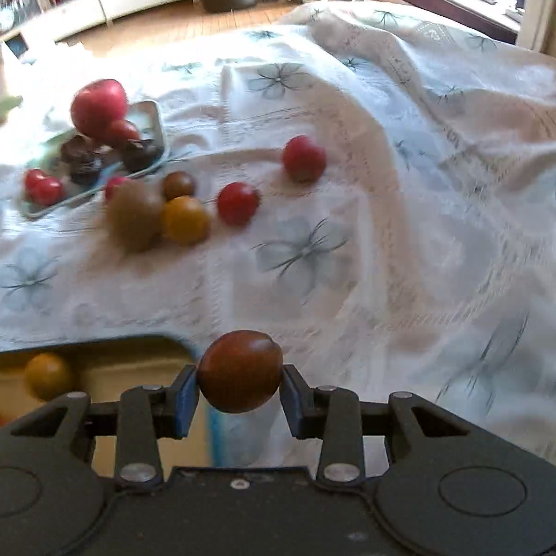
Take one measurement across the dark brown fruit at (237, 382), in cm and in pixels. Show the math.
Physical span ≈ 3.1 cm
Endpoints: (233, 413), (245, 330)
Apparent span = √((245 − 233)² + (413 − 330)²) = 84 px
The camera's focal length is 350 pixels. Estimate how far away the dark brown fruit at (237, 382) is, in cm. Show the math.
Depth = focal length × physical span ÷ apparent span = 350 × 3.1 ÷ 84 = 12.9 cm
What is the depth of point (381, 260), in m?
0.231
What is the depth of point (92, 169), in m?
0.335
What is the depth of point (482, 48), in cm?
33.0
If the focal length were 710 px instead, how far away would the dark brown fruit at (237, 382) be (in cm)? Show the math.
Depth = focal length × physical span ÷ apparent span = 710 × 3.1 ÷ 84 = 26.2 cm
